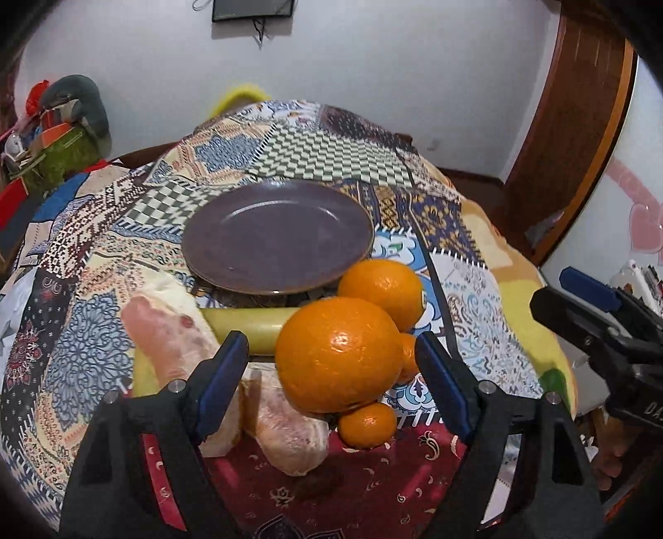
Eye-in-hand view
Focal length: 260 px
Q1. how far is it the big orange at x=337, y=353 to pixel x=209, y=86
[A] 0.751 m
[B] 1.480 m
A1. B

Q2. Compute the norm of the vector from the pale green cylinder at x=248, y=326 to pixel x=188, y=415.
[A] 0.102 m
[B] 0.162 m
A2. A

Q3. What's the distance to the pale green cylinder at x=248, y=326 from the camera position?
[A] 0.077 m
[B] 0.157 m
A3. B

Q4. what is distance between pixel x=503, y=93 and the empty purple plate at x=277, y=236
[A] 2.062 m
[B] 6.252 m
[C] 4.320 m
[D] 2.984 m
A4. A

